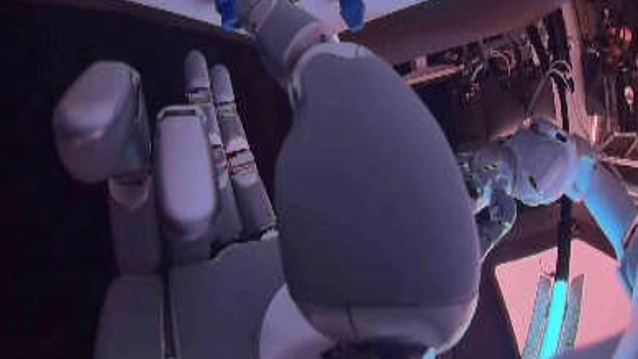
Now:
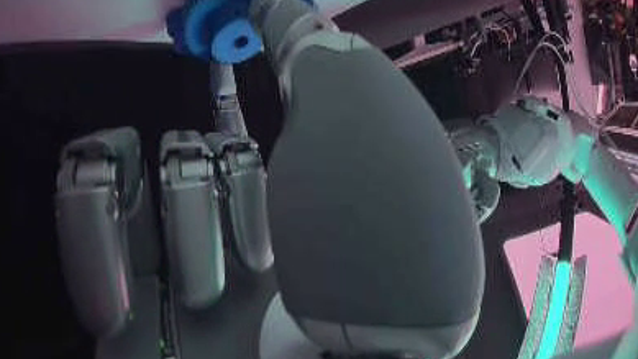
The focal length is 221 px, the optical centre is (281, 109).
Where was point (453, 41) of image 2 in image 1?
[454, 65]
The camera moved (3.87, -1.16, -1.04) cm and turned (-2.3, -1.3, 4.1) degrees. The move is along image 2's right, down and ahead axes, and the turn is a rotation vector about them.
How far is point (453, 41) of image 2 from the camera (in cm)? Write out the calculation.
In image 1: (454, 65)
Lens distortion: too large to triangulate
Depth by eye: about 112.8 cm
